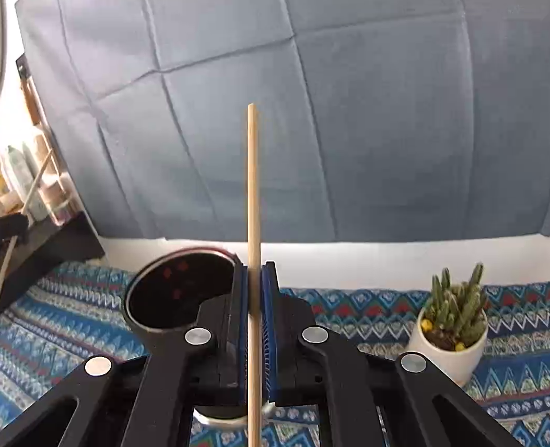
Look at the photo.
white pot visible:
yep
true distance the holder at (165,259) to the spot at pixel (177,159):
0.263 m
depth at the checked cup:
not visible
